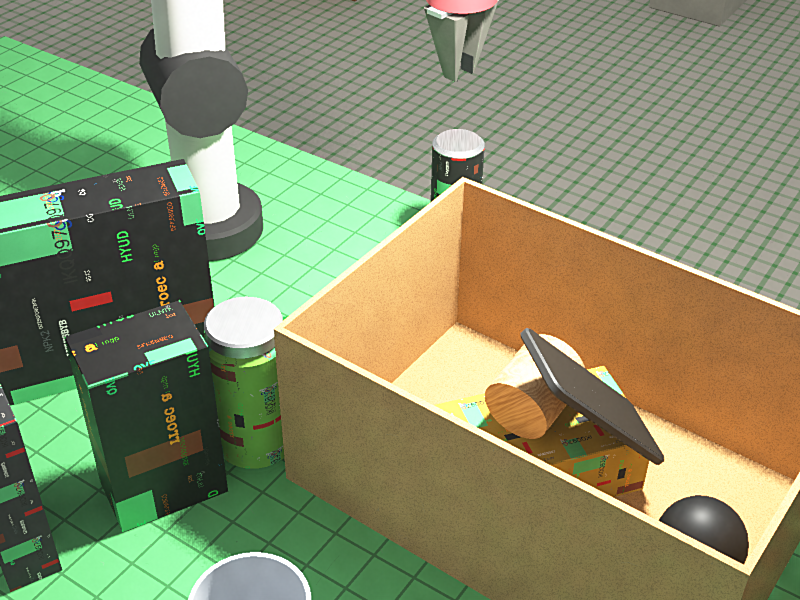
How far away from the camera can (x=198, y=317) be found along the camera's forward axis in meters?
1.032

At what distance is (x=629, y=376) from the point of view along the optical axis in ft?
3.272

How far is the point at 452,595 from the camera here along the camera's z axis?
2.805 feet

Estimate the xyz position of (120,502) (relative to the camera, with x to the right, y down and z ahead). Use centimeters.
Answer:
(-22.2, 16.1, 87.7)

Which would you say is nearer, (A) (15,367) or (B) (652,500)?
(B) (652,500)

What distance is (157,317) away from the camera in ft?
2.794

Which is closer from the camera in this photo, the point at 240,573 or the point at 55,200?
the point at 240,573

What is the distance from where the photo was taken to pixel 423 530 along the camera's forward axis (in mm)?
858

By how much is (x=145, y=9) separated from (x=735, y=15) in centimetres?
173.5

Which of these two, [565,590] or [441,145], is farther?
[441,145]

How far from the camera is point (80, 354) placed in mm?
819

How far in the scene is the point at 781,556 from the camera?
2.646 ft

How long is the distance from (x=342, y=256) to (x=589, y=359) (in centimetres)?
30.9

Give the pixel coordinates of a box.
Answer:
[150, 413]

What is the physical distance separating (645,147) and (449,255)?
5.797 feet

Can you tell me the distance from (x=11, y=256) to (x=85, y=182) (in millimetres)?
93

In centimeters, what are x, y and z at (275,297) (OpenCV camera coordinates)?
(-12.8, -0.3, 113.3)

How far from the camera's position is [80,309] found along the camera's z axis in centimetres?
97.5

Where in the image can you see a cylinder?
(525, 394)
